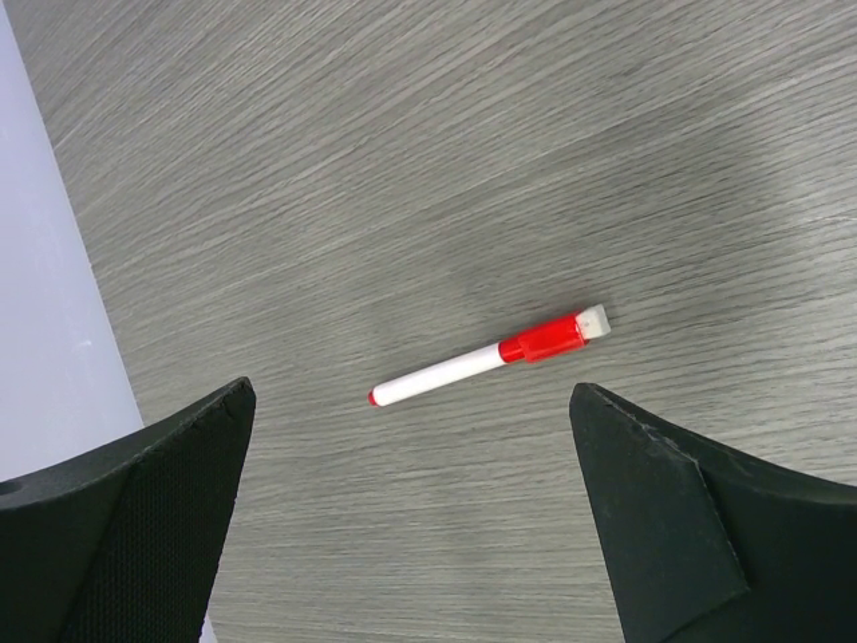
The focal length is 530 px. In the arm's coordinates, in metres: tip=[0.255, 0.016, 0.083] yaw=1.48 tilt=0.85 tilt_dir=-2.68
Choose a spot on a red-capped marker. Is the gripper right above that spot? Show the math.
Red-capped marker: pixel (567, 334)
Spot straight below the gripper: (499, 347)
Gap right in the image ≈ 0.026 m
Gap up in the image ≈ 0.008 m
Image right, in the arm's axes = (cos(yaw), sin(yaw)) = (cos(1.48), sin(1.48)) = (0.091, 0.996)
Image up, in the arm's axes = (-sin(yaw), cos(yaw)) = (-0.996, 0.091)
Move = gap right * image right + gap up * image up = 0.026 * (0.091, 0.996) + 0.008 * (-0.996, 0.091) = (-0.006, 0.027) m
Goal = tip + move = (0.255, 0.016) + (-0.006, 0.027) = (0.249, 0.043) m
Distance to move = sqrt((-0.006)^2 + 0.027^2) = 0.028 m
Lined up (within 0.02 m)? 0.028 >= 0.02, so no
